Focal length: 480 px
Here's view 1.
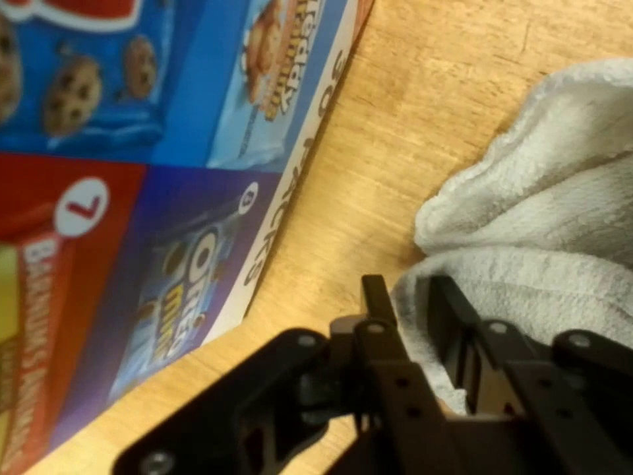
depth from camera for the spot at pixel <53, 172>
7.6cm.
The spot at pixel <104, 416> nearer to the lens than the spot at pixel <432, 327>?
No.
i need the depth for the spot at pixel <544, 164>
16.6cm.
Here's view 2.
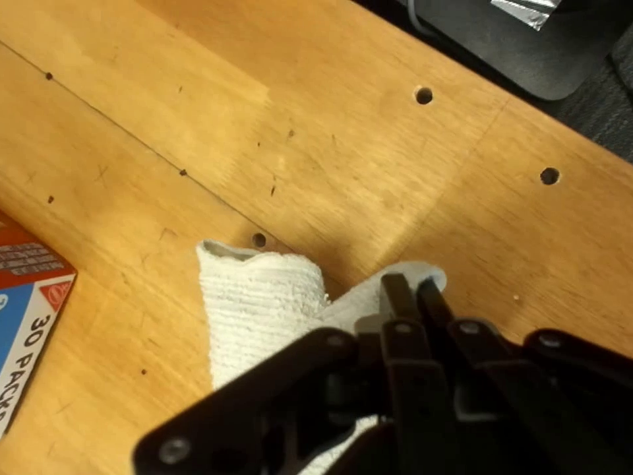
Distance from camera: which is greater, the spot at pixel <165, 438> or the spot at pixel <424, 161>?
The spot at pixel <424, 161>.
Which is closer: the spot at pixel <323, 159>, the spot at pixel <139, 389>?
The spot at pixel <323, 159>.
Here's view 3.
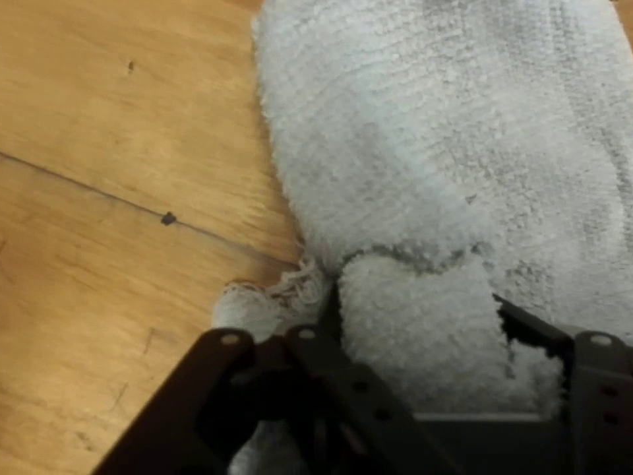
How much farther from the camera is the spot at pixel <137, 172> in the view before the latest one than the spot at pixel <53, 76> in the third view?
16.4cm.
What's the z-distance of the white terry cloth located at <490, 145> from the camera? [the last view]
15.3cm.
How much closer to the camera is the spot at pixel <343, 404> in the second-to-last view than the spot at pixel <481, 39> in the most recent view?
3.1cm.
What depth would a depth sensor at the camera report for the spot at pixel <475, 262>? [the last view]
13.8cm.
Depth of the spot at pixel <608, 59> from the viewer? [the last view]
15.2cm.
